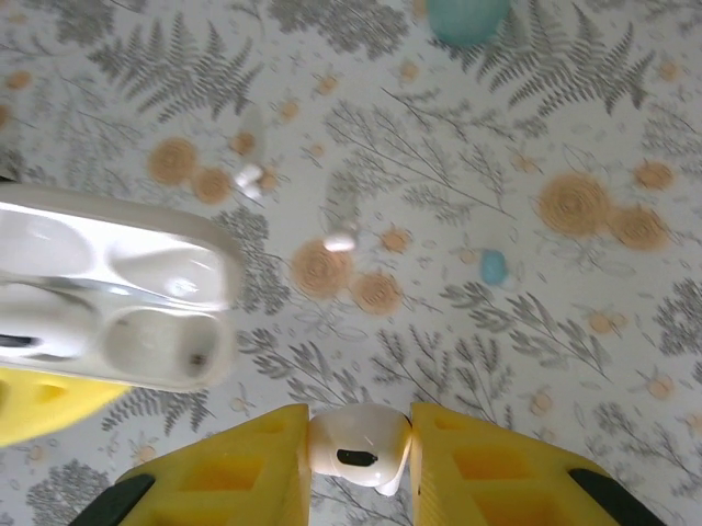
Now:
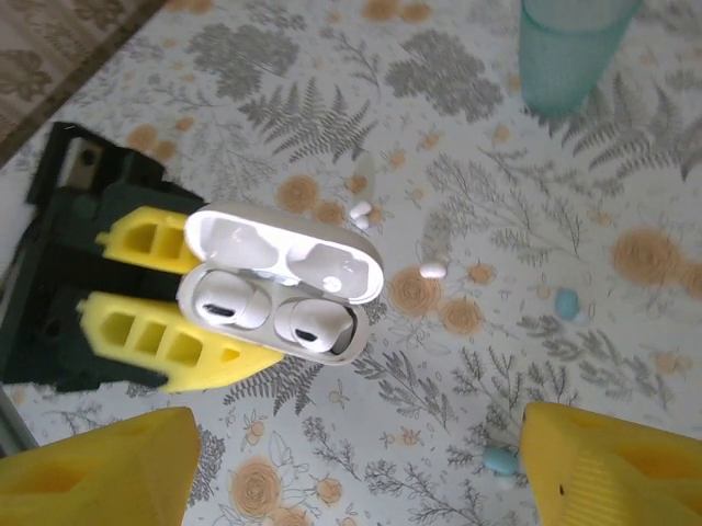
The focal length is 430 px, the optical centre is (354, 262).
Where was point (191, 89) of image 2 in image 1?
[23, 33]
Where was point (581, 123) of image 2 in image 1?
[497, 53]
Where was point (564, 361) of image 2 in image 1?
[494, 332]
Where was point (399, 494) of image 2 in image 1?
[322, 509]
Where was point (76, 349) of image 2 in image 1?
moved
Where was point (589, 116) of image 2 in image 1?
[505, 45]
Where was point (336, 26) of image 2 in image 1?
out of view
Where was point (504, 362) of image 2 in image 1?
[428, 341]
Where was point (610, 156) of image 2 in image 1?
[530, 90]
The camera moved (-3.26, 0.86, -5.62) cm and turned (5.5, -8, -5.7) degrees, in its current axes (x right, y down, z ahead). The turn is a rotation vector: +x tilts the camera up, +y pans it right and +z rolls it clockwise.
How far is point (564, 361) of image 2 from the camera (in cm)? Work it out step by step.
Match in image 1: (494, 332)
Lens distortion: small
Without the rotation = (494, 332) rotated by (-5.5, 8, 5.7) degrees = (558, 399)
Parallax in y = 399 - 361 = 38 px
Pixels from centre = 399 - 262 = 137 px
Depth = (focal length * move down - pixels from centre * move ahead) / parallax = (430 * 0.86 - 137 * (-5.62)) / 38 = (369.8 - (-769.94)) / 38 = 1139.74 / 38 = 30.0 cm
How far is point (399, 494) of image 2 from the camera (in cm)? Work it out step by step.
Match in image 1: (322, 509)
Lens distortion: small
Without the rotation = (322, 509) rotated by (-5.5, 8, 5.7) degrees = (354, 564)
Parallax in y = 564 - 494 = 70 px
Pixels from centre = 564 - 262 = 302 px
Depth = (focal length * move down - pixels from centre * move ahead) / parallax = (430 * 0.86 - 302 * (-5.62)) / 70 = (369.8 - (-1697.24)) / 70 = 2067.04 / 70 = 29.5 cm
